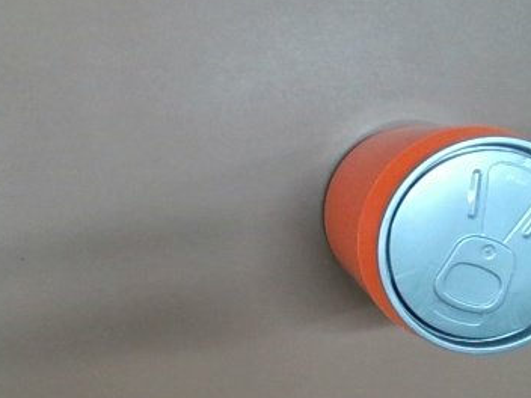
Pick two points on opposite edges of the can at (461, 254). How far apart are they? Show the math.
Actual size ≈ 17.3 cm
Edge pixels: (461, 127), (461, 350)
Apparent size = 350 − 127 = 223 px
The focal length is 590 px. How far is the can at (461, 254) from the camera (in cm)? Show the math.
Distance from the camera = focal length × actual size / apparent size = 590 × 17.3 / 223 = 45.8 cm
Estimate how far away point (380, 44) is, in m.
0.612
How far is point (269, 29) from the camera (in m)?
0.612
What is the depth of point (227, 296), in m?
0.664
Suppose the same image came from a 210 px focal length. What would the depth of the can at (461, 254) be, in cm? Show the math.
Distance from the camera = focal length × actual size / apparent size = 210 × 17.3 / 223 = 16.3 cm
